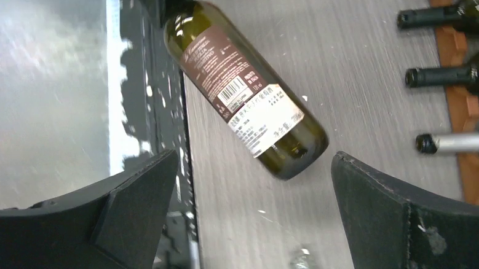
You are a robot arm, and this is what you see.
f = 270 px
Which image half, right or left, should the arm drop a lid in so it shares a side with the part of the rack at (476, 174)?
right

Moving sideways, through which edge could the rack at (476, 174) leave the frame only after the longer trip: left or right?
left

